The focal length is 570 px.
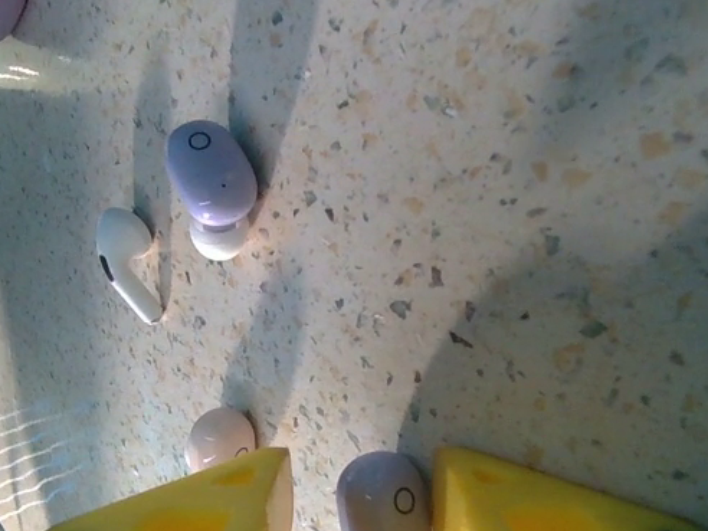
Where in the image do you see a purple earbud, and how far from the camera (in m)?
[384,518], 0.091 m

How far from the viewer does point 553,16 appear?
0.07 metres

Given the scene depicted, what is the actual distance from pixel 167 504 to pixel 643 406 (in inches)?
2.37

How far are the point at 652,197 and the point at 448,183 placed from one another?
0.03 m

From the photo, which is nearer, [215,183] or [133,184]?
[215,183]

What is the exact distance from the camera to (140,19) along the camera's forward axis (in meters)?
0.13

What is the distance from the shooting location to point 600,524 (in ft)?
0.21

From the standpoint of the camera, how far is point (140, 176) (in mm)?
151

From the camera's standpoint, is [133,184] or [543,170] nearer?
[543,170]

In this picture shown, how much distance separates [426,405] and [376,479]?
1.5cm

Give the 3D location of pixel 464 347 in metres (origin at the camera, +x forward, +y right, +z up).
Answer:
(0.085, 0.017, -0.012)

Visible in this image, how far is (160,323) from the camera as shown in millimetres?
163

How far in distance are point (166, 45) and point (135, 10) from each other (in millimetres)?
16

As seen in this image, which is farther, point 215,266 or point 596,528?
point 215,266

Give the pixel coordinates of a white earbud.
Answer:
[125, 262]

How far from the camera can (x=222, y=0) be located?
0.11m

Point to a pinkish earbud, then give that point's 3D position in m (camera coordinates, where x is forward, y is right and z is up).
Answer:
(222, 438), at (0.129, -0.030, -0.040)

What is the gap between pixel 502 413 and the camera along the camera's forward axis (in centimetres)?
8.3

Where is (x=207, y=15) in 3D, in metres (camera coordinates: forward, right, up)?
(0.113, -0.029, 0.050)

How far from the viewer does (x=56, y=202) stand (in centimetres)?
20.6
